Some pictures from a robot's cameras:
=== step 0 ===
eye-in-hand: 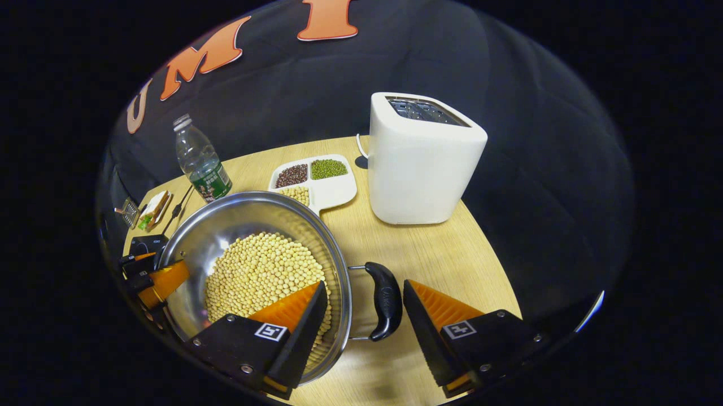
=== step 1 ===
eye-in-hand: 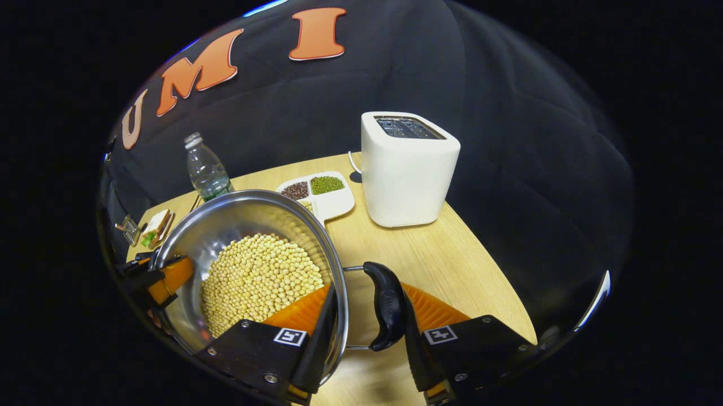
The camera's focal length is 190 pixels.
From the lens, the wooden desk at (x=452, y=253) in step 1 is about 0.246 m away.
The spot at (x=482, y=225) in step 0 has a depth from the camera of 0.600 m.
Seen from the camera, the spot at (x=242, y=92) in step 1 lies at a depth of 0.339 m.
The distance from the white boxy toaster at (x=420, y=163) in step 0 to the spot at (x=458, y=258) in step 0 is 0.152 m.
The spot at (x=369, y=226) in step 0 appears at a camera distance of 0.252 m.
